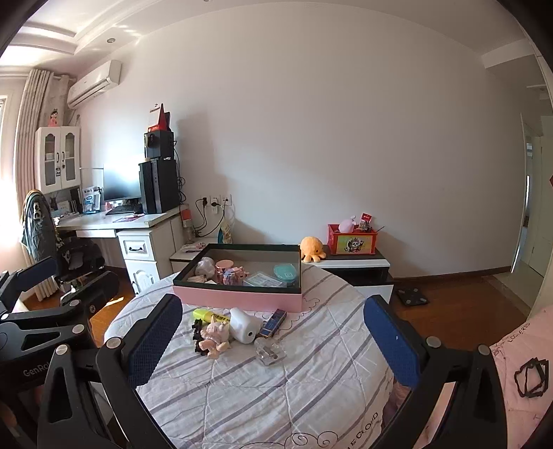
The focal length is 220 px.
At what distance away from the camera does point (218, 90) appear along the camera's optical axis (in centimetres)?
143.1

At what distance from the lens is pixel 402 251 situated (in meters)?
1.64

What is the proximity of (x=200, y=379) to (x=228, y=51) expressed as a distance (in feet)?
6.59

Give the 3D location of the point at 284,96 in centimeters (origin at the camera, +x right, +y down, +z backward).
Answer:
(6.7, -96.2, -142.3)

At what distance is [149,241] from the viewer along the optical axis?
1159 millimetres

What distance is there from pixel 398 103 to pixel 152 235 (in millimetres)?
2049

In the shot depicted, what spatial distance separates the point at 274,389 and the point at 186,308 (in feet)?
0.90

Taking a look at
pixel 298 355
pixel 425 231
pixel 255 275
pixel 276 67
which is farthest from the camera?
pixel 425 231

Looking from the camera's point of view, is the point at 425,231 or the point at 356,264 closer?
the point at 356,264

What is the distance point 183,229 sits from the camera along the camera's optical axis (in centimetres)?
156.4

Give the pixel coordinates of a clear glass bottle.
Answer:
(270, 351)

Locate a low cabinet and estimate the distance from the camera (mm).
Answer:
[352,263], 1330 mm

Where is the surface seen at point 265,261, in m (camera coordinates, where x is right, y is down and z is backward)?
(-0.034, 0.112, -0.648)

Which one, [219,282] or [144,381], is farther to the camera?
[219,282]

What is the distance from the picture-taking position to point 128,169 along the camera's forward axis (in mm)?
1458

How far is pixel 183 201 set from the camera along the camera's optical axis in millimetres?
1653

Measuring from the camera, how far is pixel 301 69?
1.36m

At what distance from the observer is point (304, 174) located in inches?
61.31

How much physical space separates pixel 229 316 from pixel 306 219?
1289 mm
